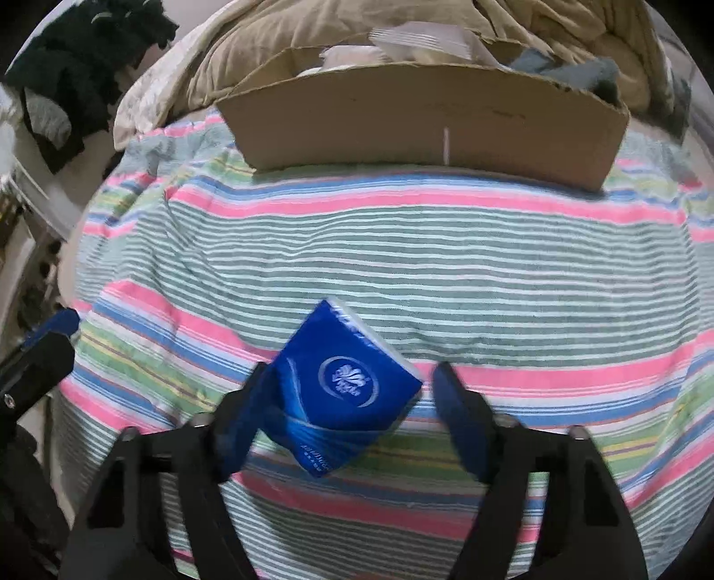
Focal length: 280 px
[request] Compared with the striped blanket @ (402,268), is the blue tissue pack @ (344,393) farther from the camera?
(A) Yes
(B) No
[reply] B
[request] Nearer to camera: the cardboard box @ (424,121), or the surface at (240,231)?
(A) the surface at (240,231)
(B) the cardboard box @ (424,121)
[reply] B
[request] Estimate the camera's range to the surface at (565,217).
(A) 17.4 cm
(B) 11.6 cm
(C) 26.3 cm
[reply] B
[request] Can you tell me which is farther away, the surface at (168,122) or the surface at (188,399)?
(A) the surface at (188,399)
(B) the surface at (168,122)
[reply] B
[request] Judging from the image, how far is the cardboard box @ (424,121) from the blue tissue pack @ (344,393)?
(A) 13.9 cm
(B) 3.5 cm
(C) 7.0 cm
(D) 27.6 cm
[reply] A
